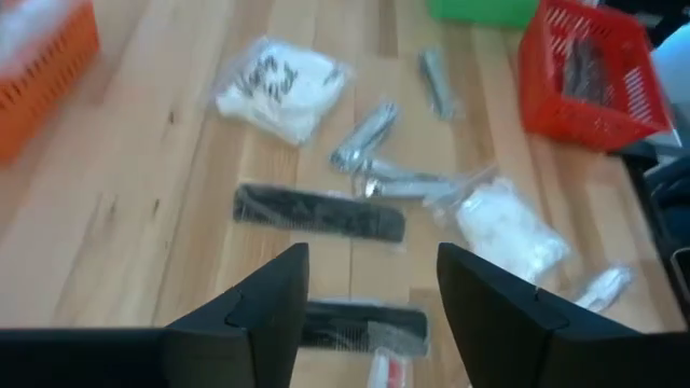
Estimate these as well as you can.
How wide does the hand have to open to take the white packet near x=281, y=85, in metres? I'd say 0.097 m.
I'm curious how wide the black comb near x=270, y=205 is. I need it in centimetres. Around 2.8 cm across.
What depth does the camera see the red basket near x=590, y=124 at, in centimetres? Estimated at 31.1 cm.
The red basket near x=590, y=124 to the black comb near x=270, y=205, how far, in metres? 0.290 m or so.
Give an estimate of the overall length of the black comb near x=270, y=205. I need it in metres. Roughly 0.128 m.
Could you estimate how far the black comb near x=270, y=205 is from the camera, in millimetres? Roughly 257 mm.
